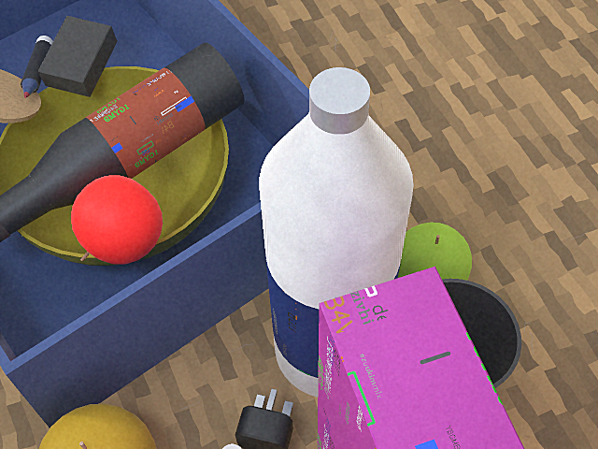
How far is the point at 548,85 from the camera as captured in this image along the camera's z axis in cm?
82.2

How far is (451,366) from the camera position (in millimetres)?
368

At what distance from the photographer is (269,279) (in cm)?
55.7

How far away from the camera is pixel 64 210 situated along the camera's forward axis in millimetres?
743

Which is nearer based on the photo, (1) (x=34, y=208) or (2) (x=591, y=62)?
(1) (x=34, y=208)

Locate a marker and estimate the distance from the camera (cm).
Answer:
(35, 65), 74.1 cm

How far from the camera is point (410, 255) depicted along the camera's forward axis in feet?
2.183

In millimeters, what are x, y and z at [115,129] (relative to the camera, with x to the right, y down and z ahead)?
(-141, -73, 653)

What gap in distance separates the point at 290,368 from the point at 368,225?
0.215m

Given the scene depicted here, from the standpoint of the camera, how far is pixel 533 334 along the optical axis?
2.247 ft

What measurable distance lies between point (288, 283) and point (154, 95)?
226mm

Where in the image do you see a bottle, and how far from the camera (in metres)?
(329,215), 0.452 metres

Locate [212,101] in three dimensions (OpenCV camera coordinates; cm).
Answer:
(-6.9, -9.8, 67.9)

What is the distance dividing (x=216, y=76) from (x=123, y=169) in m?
0.104

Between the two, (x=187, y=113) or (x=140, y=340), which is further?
(x=187, y=113)

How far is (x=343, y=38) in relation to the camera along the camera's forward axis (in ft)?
2.816

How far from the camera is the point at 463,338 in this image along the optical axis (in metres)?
0.375

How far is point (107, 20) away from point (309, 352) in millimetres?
459

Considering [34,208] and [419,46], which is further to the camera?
[419,46]
